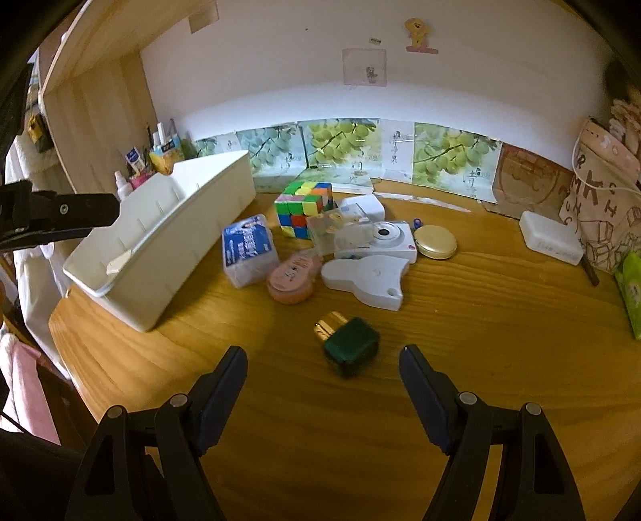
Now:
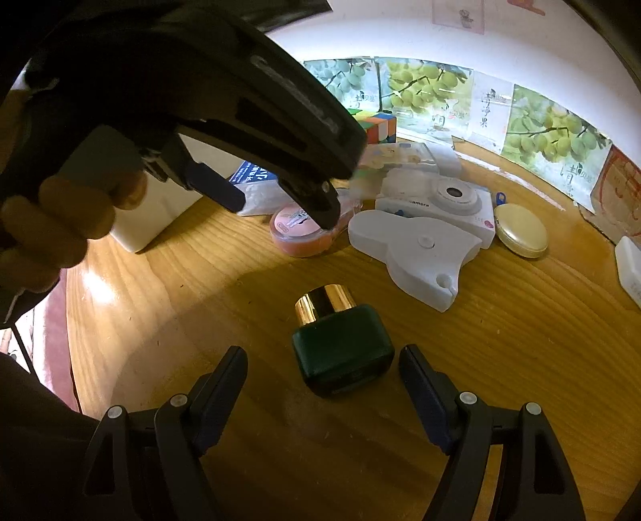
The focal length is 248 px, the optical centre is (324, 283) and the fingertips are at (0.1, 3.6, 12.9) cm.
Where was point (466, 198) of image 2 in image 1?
[392, 234]
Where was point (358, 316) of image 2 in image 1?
[357, 322]
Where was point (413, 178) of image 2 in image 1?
[355, 231]
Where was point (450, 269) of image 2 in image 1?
[394, 284]
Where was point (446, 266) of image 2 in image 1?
[391, 282]
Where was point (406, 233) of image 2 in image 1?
[361, 269]
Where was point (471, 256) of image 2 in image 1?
[405, 272]
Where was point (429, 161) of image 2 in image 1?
[364, 218]
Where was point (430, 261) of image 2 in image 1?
[380, 283]
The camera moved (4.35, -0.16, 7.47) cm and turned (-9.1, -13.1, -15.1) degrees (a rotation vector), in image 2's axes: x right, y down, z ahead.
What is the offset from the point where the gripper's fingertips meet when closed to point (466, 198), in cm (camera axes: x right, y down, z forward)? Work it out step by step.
Match in image 1: (392, 234)
Lens distortion: too large to triangulate
Estimated depth ≈ 15.0 cm
Right of the camera ≈ 10.2 cm
Down from the camera ≈ -6.1 cm
Offset = (right, down, depth) - fingertips = (10.2, -6.1, 15.0) - (0.1, 3.6, 12.9) = (10.1, -9.7, 2.1) cm
Is that point where the fingertips would close? no
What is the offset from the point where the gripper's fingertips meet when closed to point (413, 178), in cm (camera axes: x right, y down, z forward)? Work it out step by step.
Match in image 1: (355, 231)
Lens distortion: too large to triangulate
Estimated depth ≈ 17.4 cm
Right of the camera ≈ 7.0 cm
Down from the camera ≈ -8.2 cm
Offset = (right, down, depth) - fingertips = (7.0, -8.2, 17.4) - (0.1, 3.6, 12.9) = (6.9, -11.8, 4.5) cm
Is that point where the fingertips would close? no
